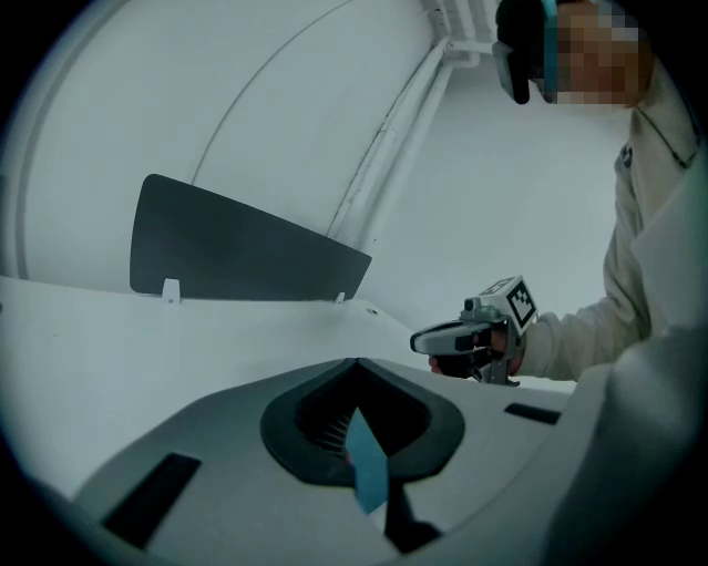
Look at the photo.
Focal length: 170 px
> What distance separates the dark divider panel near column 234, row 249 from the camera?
13.4 inches
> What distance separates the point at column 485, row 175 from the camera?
28.4 inches
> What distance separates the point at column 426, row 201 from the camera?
34.0 inches
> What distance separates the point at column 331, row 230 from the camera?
27.3 inches
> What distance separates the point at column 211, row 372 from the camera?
8.1 inches
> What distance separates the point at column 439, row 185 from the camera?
32.8 inches
